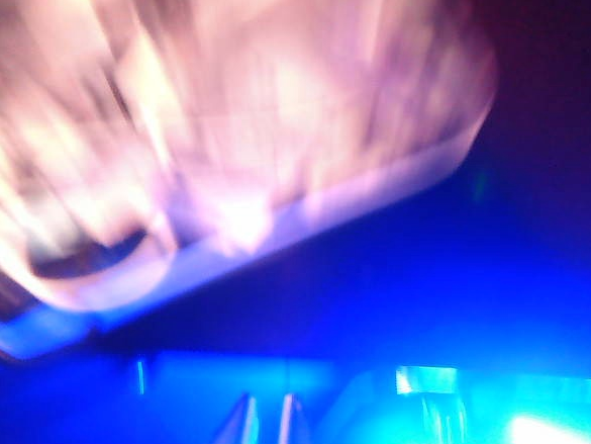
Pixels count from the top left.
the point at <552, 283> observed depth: 253 millimeters
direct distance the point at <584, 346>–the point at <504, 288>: 55 millimeters
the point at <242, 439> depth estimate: 82 millimeters
